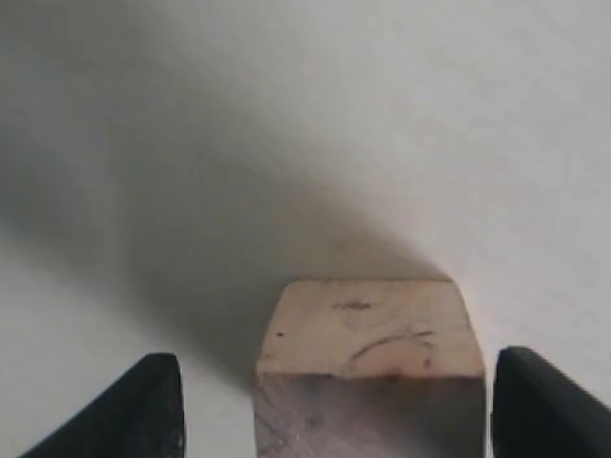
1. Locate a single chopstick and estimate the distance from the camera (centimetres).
not in frame
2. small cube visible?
yes
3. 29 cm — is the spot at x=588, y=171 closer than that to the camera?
yes
